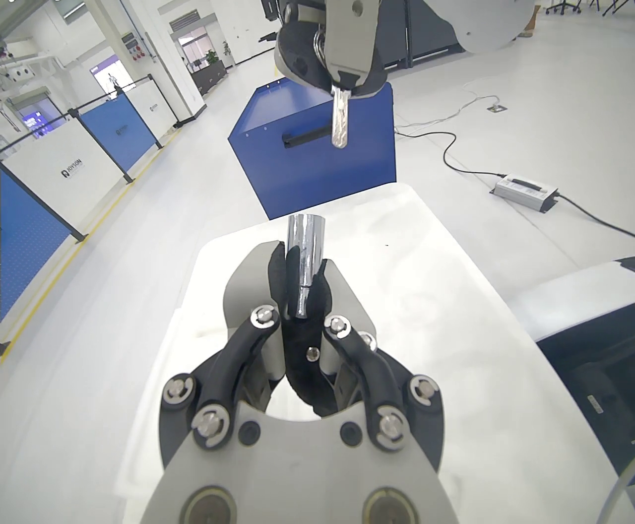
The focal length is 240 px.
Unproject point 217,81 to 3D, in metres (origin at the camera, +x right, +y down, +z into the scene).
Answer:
(-2.396, -5.125, 6.328)

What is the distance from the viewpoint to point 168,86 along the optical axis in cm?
477.8

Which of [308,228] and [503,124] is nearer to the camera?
[308,228]

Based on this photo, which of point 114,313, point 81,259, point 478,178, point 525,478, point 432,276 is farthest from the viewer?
point 81,259

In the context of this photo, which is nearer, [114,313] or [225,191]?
[114,313]

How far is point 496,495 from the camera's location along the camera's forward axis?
0.212 meters

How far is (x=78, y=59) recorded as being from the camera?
13.393 feet

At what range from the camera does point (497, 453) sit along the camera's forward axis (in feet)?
0.767

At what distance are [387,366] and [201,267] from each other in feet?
2.049

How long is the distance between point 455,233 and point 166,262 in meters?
1.948

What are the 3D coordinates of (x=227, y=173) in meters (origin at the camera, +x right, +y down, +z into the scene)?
(-0.844, -1.029, 2.609)

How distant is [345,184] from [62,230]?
349.9cm

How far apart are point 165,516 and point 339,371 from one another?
5.8cm

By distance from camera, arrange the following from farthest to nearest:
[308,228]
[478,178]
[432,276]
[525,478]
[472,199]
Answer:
[478,178], [472,199], [432,276], [525,478], [308,228]

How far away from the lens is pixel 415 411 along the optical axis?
0.066 metres

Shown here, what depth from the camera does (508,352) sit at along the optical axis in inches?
11.55

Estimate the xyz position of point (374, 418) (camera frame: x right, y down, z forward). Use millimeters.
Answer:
(18, 39, 61)

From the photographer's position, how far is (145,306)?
1548 millimetres

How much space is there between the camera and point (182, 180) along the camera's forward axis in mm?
2919

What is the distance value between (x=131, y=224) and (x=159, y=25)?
4714 millimetres

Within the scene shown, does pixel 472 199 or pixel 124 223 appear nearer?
pixel 472 199

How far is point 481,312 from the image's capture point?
13.27 inches

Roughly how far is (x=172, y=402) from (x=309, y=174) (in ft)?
2.163
